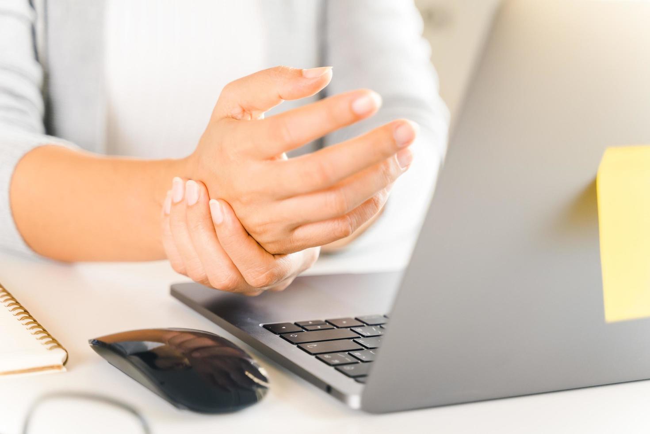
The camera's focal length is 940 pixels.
what is distance between the keyboard key @ x=319, y=335 and the black computer mouse @ x=187, y=367
(Unit: centimetres) Leave out the unit.
9.5
Is the black computer mouse @ x=187, y=367 in excess of 92 cm from the lens?
no
Check if the spot at pixel x=583, y=142 is closer to camera than the spot at pixel x=216, y=185.
yes
